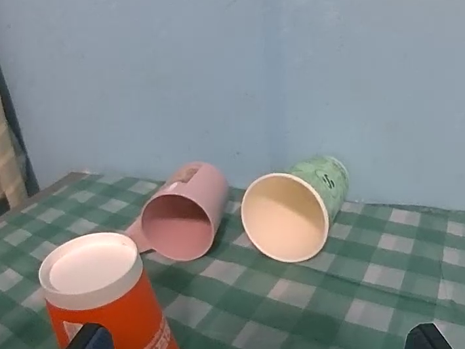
Question: Is the orange cup seen at (92, 280) located up or down from the pink cup seen at (180, 218), as seen in the picture?
Answer: Down.

Question: In the image, does the green cup seen at (289, 208) appear up or down from the orange cup seen at (92, 280)?
Answer: Up.

Question: What is the depth of the orange cup seen at (92, 280) relative to the pink cup seen at (180, 218), as seen from the camera: farther or closer?
Answer: Closer.

Question: To reach the green cup seen at (289, 208), does the orange cup seen at (92, 280) need to go left or right, judging by the image?
Answer: Right.

Question: Is the 31 millimeters finger gap wide enough to fit the pink cup seen at (180, 218)?
Answer: No.

Question: Answer right or left: where is the green cup seen at (289, 208) relative to the pink cup seen at (180, 218) in the photo?
Answer: Right.

Question: Would carrying the orange cup seen at (92, 280) to the green cup seen at (289, 208) move it farther from the camera or closer to the camera?
Answer: Farther.

